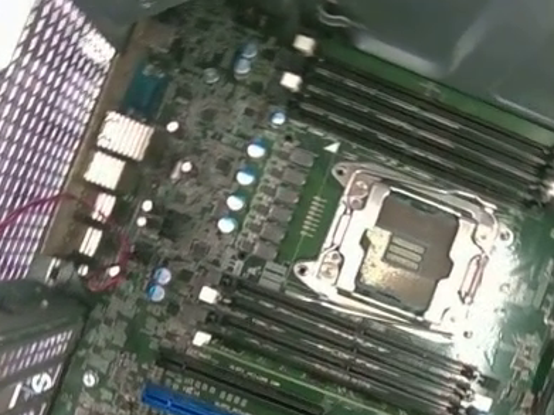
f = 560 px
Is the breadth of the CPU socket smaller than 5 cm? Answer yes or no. No.
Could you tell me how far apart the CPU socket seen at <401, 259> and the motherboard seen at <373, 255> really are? They're about 1.5 cm apart.
